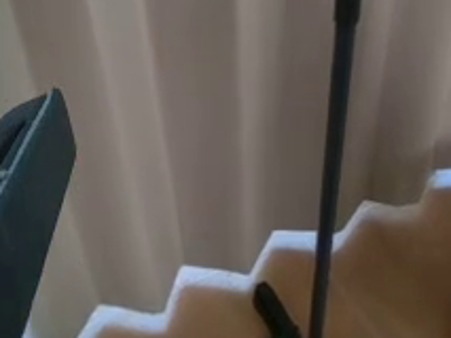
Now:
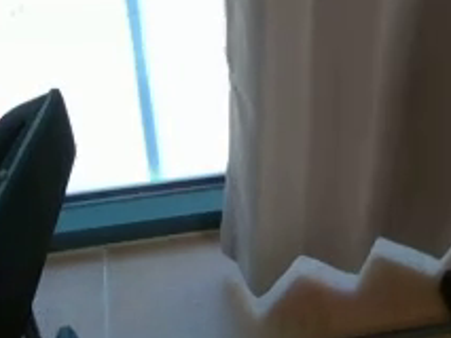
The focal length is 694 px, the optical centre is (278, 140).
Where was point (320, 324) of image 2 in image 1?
out of view
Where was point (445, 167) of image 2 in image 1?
[226, 182]
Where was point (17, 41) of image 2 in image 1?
out of view
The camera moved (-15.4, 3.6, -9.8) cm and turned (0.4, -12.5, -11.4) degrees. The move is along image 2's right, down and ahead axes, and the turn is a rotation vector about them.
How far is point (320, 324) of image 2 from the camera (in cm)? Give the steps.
In image 1: out of view, so can't triangulate
Depth: about 137.5 cm
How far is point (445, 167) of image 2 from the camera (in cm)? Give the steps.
In image 1: (226, 182)
Lens distortion: small
With the camera's turn undone = (226, 182) rotated by (-0.4, 12.5, 11.4) degrees = (369, 191)
Shift in x = 369 - 445 = -76 px
Pixels from centre = 369 - 278 = 91 px
Depth = (focal length * move right - pixels from centre * move ahead) / shift = (694 * (-15.4) - 91 * (-9.8)) / (-76) = (-10687.6 - (-891.8)) / (-76) = -9795.8 / (-76) = 128.9 cm
